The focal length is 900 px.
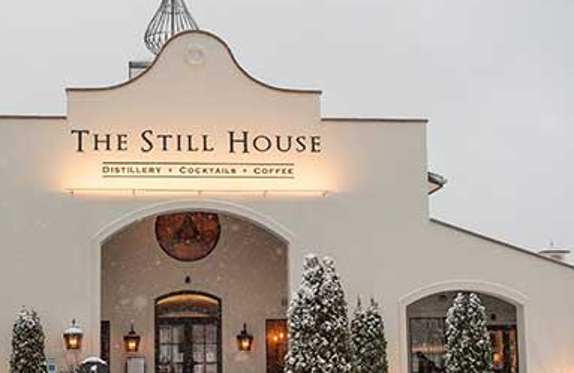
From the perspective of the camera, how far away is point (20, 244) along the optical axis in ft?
72.0

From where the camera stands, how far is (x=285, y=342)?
25.0 metres

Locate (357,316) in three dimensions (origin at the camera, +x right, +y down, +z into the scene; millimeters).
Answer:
(1704, 3171, 21945)

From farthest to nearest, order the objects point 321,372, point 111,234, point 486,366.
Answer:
point 111,234 → point 486,366 → point 321,372

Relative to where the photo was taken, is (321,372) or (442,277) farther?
(442,277)

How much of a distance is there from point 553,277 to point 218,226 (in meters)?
9.04

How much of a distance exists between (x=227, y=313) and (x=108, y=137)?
6038mm

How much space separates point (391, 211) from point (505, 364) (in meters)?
5.37

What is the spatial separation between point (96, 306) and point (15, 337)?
2.12m

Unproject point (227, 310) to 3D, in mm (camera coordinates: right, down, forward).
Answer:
(-1675, 3467, 25018)

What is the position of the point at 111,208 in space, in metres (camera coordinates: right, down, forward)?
(-4.38, 0.56, 22.36)

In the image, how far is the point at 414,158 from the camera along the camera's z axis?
2380cm

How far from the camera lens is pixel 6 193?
22114mm

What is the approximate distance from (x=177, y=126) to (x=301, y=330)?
37.5ft

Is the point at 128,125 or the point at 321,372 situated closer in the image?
the point at 321,372

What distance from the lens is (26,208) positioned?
2212 centimetres

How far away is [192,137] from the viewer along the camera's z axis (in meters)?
22.9

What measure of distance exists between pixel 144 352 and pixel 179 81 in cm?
749

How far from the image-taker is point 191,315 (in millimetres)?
24915

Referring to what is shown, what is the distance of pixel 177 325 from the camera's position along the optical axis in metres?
24.9

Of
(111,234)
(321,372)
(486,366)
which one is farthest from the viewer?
(111,234)

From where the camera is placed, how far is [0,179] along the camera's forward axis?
873 inches
